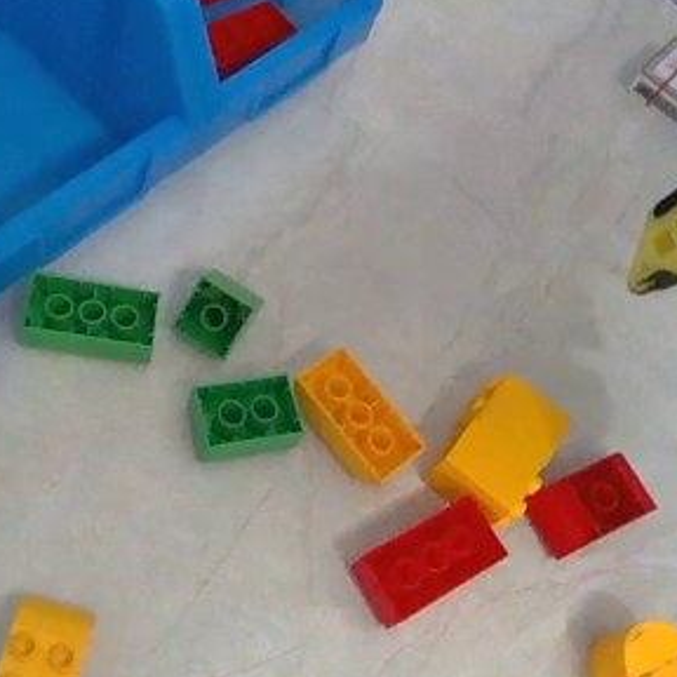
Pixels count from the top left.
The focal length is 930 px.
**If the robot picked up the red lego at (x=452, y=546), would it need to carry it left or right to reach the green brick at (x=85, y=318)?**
left

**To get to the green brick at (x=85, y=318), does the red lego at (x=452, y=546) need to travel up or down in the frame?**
up

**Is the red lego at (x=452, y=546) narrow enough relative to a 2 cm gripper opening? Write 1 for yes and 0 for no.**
0

